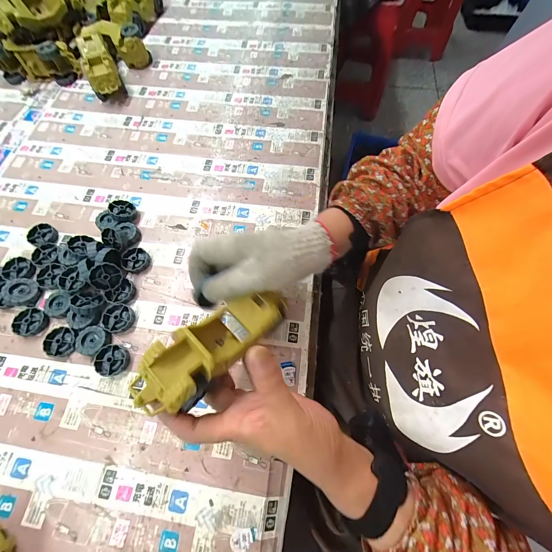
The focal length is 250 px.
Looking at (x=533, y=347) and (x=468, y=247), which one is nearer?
(x=533, y=347)

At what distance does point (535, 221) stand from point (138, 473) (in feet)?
1.460

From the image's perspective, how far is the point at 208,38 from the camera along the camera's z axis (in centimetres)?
58.0

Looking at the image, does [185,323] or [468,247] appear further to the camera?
[185,323]

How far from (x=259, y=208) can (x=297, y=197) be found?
6.9cm

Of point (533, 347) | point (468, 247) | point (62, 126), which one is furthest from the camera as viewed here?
point (62, 126)

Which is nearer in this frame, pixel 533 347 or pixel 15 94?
pixel 533 347

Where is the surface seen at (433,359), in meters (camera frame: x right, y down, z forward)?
(0.147, 0.077, 0.237)

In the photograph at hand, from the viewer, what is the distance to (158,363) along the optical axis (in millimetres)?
216

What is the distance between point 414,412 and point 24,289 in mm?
516

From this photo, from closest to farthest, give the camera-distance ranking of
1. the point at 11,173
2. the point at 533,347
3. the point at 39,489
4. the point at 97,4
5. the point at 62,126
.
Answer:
the point at 533,347 < the point at 39,489 < the point at 11,173 < the point at 62,126 < the point at 97,4

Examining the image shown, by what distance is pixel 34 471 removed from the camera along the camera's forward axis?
29.6 centimetres

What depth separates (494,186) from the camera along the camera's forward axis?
0.632 feet

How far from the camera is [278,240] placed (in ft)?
0.888

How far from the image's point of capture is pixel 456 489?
22.4 cm

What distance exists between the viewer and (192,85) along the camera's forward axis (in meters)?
0.544

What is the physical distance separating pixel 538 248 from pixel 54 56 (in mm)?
838

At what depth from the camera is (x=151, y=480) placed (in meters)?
0.292

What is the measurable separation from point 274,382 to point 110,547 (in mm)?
279

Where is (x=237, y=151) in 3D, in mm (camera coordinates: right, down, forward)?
(-73, -234, 481)

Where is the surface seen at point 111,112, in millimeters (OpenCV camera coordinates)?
(-337, -335, 523)

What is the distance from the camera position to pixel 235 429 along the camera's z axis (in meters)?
0.212

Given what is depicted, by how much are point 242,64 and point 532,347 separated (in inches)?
27.07
